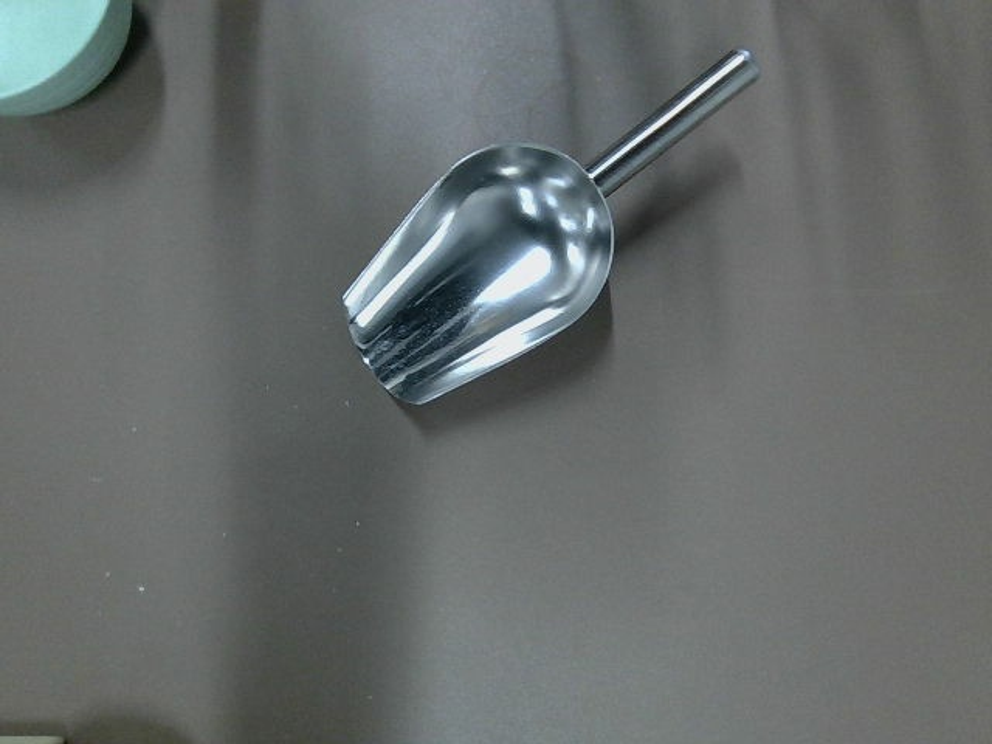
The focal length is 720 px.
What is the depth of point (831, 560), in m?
0.358
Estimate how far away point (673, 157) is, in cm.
38.5
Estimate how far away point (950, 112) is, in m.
0.381
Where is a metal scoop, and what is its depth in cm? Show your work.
Location: (498, 262)
Endpoints: (493, 146), (609, 262)
Size in pixels = sqrt((609 - 493)^2 + (262 - 146)^2) = 164 px
Real size ≈ 8.0 cm
Distance = focal length * real size / size in pixels = 720 * 8.0 / 164 = 35.1 cm
